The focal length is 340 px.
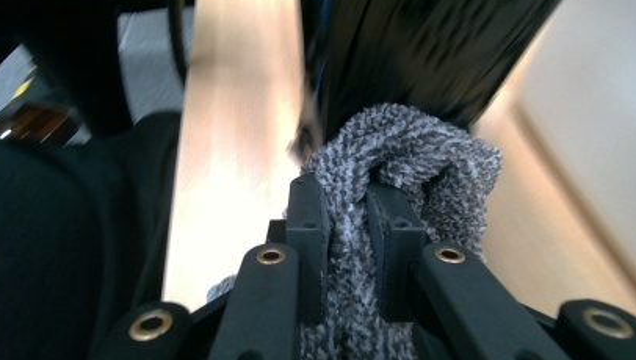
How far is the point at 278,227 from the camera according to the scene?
92mm

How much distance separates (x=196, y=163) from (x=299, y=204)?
15.6cm

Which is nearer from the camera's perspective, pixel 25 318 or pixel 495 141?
pixel 25 318

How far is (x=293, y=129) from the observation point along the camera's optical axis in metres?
0.239

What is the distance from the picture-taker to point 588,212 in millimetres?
193

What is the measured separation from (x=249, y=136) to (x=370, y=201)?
160mm

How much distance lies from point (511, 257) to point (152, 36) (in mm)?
1489

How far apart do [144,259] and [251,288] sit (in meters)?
0.206

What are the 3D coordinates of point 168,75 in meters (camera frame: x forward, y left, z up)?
(1.175, 0.526, 0.366)

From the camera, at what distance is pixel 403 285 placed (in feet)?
0.259

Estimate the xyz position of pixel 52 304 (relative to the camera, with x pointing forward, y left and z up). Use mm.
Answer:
(183, 146, -69)

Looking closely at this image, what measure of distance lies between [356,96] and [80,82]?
361 mm

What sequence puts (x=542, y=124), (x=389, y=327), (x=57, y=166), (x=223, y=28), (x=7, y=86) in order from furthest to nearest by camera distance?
1. (x=7, y=86)
2. (x=223, y=28)
3. (x=57, y=166)
4. (x=542, y=124)
5. (x=389, y=327)

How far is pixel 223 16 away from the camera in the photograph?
1.058ft

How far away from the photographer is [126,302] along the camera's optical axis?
21.2 cm

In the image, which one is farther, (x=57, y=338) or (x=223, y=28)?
(x=223, y=28)

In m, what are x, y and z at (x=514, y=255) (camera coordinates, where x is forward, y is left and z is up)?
(0.182, -0.104, -0.040)

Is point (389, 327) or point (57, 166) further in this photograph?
point (57, 166)

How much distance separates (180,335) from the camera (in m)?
0.054

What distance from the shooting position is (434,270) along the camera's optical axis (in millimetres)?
67

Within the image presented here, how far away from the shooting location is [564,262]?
0.179m

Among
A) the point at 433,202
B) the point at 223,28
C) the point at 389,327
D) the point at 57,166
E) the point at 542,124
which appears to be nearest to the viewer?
the point at 389,327

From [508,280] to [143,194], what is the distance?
0.257 metres
